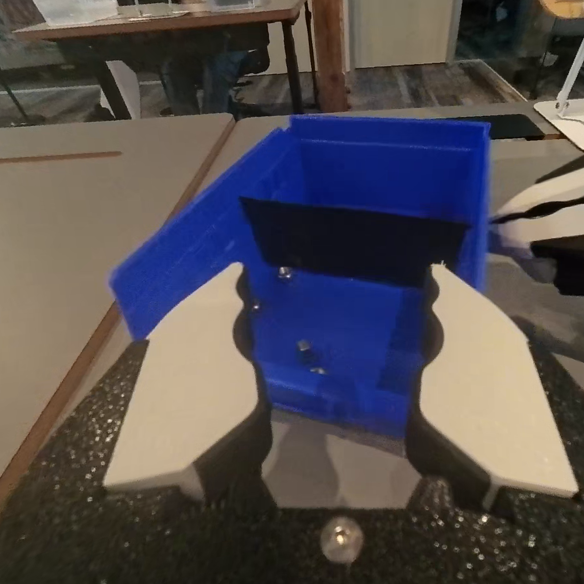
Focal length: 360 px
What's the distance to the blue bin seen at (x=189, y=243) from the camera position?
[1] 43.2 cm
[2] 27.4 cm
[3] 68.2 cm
2

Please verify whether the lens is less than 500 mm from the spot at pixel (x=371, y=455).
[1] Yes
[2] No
1

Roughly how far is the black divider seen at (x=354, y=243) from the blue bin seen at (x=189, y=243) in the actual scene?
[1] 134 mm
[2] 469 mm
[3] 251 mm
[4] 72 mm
1

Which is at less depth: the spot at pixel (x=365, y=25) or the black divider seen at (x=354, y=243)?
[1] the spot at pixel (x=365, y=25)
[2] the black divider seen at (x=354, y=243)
2

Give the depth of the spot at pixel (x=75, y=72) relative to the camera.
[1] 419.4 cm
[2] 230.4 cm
1

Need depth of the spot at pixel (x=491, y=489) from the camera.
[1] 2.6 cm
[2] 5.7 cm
2

